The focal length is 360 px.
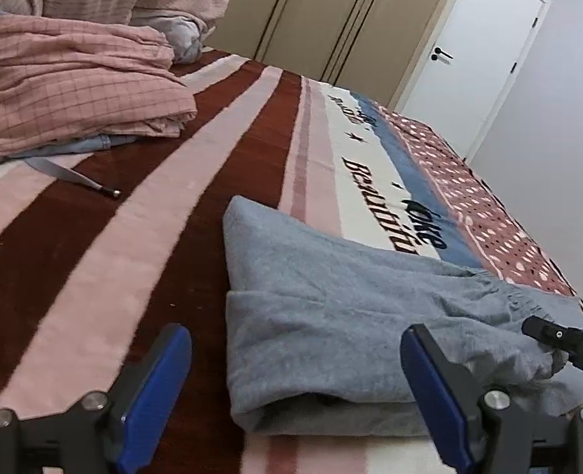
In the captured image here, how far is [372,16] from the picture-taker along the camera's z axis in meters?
1.775

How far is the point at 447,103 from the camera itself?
103.09 inches

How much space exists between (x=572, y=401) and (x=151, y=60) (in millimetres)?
630

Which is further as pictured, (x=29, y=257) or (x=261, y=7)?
(x=261, y=7)

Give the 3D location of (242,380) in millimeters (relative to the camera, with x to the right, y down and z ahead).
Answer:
(-24, 68, 159)

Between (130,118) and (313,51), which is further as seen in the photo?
(313,51)

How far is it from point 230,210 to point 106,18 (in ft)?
1.850

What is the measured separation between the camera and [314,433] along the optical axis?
167 millimetres

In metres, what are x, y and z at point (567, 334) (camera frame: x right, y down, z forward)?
(0.224, 0.080, 0.218)

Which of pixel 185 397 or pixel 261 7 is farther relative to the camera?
pixel 261 7

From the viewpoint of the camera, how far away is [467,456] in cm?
6.3

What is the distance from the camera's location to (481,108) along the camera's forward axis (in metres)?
2.620

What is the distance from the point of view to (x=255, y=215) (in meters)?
0.280

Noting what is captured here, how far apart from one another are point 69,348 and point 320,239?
0.201 metres

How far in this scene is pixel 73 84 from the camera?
0.964ft

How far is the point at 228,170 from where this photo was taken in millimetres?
402

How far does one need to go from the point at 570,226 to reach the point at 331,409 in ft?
7.386

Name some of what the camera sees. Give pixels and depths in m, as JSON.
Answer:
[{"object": "striped bed blanket", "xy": [67, 262], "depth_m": 0.212}, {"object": "folded pink checked quilt", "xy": [67, 88], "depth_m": 0.289}, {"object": "white door", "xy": [473, 42], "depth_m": 2.290}]
